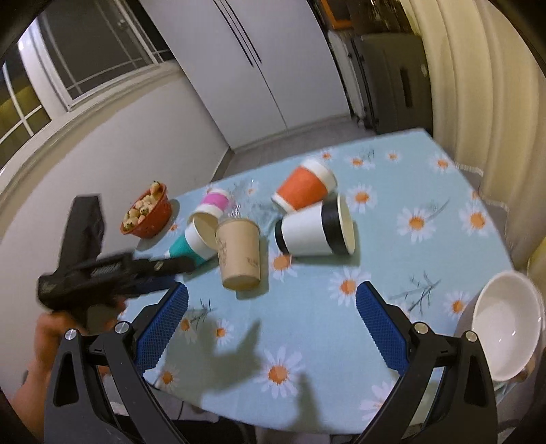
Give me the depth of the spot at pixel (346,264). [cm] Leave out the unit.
25.6
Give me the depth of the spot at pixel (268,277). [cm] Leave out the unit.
29.3
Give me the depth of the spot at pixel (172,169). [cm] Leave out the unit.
107.2
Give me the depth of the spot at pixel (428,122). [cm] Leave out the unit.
79.0
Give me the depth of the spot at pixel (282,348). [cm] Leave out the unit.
21.8
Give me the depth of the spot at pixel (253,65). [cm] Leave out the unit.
112.2
